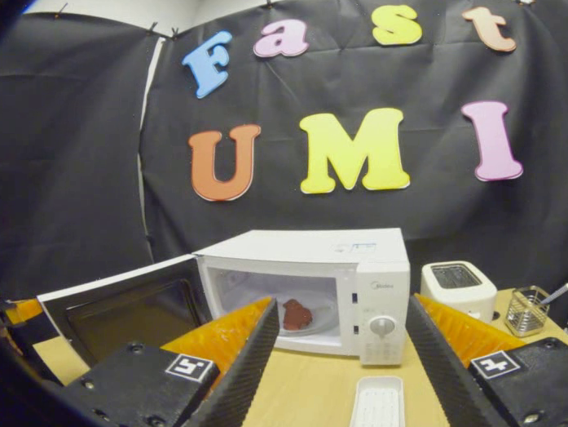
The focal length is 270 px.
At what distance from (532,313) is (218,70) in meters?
1.430

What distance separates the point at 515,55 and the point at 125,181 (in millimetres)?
1709

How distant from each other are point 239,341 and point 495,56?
1155 mm

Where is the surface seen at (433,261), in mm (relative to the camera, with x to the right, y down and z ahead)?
(474, 186, 740)

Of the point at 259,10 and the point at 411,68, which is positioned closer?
the point at 411,68

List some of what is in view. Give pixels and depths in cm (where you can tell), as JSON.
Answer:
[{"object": "food", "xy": [297, 314], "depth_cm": 60.2}, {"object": "empty white dish", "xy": [377, 409]}, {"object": "wooden tabletop", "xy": [312, 405]}, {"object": "microwave oven", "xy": [328, 282]}]

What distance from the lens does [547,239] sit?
539mm

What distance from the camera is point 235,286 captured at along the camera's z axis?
0.662 meters

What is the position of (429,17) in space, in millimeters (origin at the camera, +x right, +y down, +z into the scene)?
(545, -917, 658)

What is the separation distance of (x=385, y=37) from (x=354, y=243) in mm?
903

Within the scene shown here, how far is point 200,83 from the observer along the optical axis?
1016 millimetres

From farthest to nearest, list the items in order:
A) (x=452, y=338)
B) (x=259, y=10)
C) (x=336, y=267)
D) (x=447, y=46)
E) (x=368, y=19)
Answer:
(x=259, y=10), (x=368, y=19), (x=447, y=46), (x=336, y=267), (x=452, y=338)

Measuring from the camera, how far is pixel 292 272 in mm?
464

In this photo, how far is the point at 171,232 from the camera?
1.115 metres

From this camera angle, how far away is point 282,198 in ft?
3.000

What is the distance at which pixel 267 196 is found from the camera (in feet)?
3.062

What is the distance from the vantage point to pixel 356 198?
0.828 m

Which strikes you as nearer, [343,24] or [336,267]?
[336,267]
